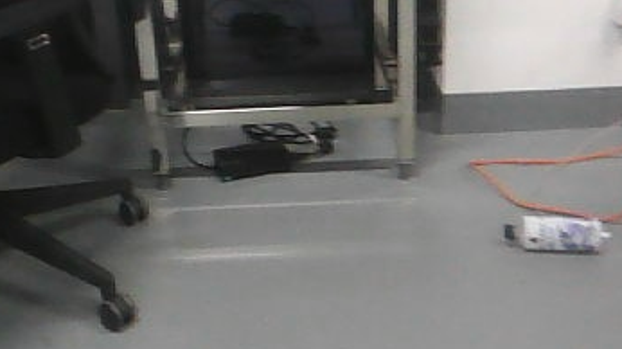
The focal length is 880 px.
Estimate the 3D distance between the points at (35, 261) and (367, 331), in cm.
70.6
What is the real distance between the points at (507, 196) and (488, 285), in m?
0.332
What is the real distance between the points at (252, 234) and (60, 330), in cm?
44.6
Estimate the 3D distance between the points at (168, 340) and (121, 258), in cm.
30.8
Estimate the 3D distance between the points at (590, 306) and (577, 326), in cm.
8.0
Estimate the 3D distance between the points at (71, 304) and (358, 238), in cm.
58.7
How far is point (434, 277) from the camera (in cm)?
170.0
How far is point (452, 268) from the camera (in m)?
1.733
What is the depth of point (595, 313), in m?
1.566
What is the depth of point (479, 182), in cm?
202.4
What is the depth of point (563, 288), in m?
1.650
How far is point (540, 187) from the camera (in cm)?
200.4
